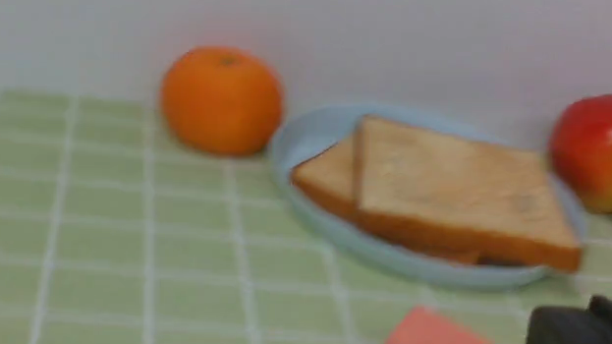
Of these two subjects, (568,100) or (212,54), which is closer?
(212,54)

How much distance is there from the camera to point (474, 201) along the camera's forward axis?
49.4cm

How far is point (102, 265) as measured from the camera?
1.448 feet

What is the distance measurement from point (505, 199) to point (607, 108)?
116mm

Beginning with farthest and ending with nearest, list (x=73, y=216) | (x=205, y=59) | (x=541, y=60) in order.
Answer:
(x=541, y=60) > (x=205, y=59) > (x=73, y=216)

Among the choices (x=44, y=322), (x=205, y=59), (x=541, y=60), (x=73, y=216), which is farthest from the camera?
(x=541, y=60)

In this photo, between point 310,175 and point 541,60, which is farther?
point 541,60

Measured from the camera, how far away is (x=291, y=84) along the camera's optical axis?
611 mm

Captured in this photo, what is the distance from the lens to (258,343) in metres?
0.416

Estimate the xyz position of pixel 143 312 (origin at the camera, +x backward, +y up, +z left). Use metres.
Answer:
(-0.417, -0.066, 0.077)

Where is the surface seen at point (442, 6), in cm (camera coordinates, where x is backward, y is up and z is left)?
(-60.2, 11.1, -9.1)

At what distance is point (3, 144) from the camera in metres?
0.521

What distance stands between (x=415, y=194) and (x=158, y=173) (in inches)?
6.09

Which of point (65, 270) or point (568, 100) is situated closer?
point (65, 270)

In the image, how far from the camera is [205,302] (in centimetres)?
43.5

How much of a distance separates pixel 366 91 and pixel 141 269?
24.4 cm

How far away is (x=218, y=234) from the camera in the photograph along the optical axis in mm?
488

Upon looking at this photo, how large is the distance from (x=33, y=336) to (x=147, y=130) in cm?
21.0

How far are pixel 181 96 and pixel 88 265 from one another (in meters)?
0.137

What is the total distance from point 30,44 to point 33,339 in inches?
9.62

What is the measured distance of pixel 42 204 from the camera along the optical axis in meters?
0.476

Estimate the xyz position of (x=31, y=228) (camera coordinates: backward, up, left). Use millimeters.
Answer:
(-455, -30, 143)

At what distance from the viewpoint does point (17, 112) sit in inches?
21.90
